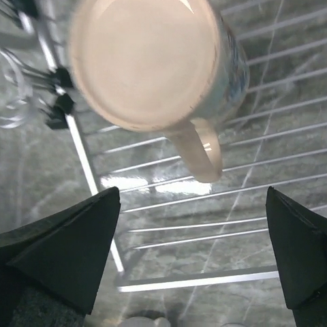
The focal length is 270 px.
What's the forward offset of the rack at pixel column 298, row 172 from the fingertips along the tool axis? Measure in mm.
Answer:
103 mm or so.
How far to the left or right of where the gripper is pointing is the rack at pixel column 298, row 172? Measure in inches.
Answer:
That's 4.5 in right.
